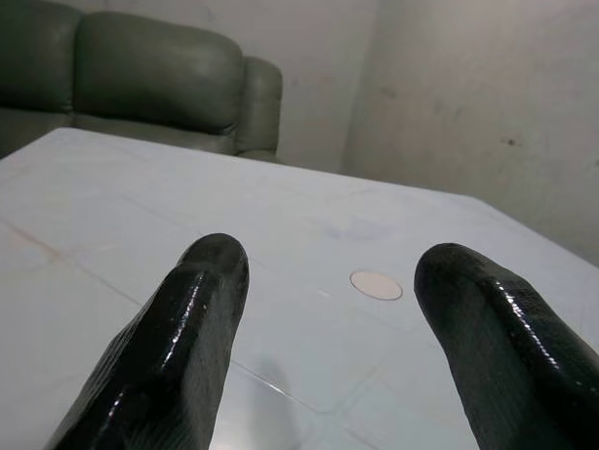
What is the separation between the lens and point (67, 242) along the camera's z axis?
0.980 feet

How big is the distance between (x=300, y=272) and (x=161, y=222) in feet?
0.46

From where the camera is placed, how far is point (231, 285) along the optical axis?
8.4 centimetres

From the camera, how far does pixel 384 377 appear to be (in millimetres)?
242

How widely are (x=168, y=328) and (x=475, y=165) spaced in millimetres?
1016

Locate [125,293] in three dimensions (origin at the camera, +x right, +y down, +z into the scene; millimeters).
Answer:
(-112, 44, 256)

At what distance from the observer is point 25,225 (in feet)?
1.01

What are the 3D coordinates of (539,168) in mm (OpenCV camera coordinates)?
(498, -118, 817)

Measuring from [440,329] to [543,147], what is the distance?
0.88 meters

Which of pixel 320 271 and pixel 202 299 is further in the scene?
pixel 320 271

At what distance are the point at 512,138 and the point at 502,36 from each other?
0.25 m

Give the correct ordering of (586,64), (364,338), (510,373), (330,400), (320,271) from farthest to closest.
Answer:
(586,64)
(320,271)
(364,338)
(330,400)
(510,373)

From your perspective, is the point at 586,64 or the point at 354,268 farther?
the point at 586,64

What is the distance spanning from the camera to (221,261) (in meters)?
0.08

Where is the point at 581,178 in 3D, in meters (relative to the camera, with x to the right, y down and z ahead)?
(0.553, -0.092, 0.767)

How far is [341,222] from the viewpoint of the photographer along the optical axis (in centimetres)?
50.4

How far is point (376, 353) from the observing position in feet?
0.86

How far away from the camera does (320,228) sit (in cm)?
46.2

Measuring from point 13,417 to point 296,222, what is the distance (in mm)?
329

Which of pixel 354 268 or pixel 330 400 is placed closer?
pixel 330 400

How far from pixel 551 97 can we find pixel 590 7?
0.589ft

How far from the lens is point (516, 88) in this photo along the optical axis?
0.86 m

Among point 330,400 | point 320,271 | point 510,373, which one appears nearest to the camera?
point 510,373
